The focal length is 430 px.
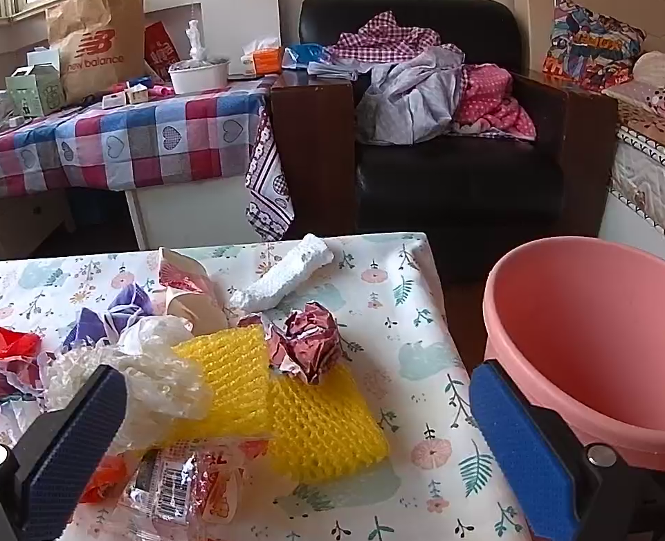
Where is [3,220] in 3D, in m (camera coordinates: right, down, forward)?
(-1.059, -0.146, 1.075)

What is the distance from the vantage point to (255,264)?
1.258ft

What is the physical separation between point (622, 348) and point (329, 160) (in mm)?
753

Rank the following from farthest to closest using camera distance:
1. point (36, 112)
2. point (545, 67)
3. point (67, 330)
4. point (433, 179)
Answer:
1. point (545, 67)
2. point (36, 112)
3. point (433, 179)
4. point (67, 330)

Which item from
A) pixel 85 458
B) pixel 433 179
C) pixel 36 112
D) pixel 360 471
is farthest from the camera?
pixel 36 112

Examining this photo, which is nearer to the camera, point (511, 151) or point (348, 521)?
point (348, 521)

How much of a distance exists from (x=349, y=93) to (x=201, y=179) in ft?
1.390

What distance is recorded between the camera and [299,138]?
0.927 meters

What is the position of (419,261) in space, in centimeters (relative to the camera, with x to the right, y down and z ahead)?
(7.8, -0.8, 37.6)

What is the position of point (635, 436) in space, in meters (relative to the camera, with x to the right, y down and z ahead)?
(0.158, 0.087, 0.167)

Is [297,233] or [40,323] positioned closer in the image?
[40,323]

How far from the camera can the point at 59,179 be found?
972 millimetres

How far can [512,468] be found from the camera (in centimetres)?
8.7

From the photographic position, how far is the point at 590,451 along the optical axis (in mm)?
70

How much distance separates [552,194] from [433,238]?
1.141 feet

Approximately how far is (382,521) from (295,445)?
0.062 metres

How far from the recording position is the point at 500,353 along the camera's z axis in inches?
9.40

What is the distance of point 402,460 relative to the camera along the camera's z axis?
221mm

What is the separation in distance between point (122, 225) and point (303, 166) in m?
0.943

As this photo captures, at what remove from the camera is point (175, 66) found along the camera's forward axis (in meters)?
1.052

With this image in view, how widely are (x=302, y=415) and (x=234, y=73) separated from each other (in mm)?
1338

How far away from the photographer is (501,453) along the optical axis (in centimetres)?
9.3

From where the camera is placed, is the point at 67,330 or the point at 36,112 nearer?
the point at 67,330
